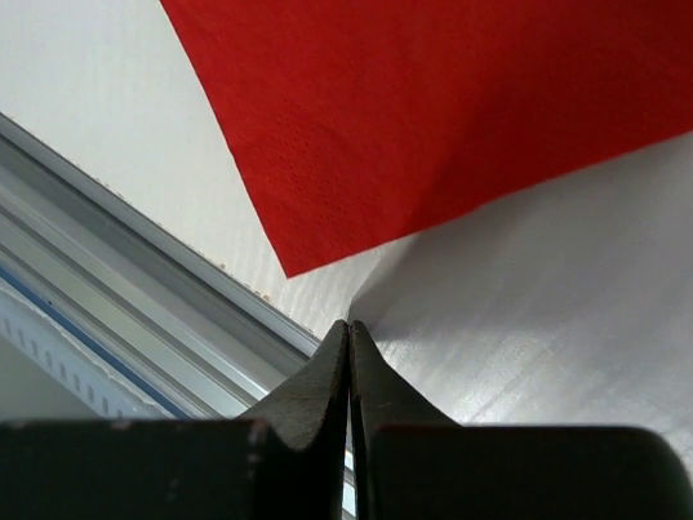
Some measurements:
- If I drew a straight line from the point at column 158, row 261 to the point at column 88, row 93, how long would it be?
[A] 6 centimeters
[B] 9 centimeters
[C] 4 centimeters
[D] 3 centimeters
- [A]
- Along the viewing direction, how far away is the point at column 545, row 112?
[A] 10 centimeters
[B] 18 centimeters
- [A]
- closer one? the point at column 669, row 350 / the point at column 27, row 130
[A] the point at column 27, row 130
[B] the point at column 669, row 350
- [B]
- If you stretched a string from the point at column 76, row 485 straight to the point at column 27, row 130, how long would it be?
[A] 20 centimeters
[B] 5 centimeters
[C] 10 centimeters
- [A]
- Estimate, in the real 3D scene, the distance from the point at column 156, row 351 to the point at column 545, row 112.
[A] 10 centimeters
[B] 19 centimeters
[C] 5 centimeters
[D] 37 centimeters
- [B]
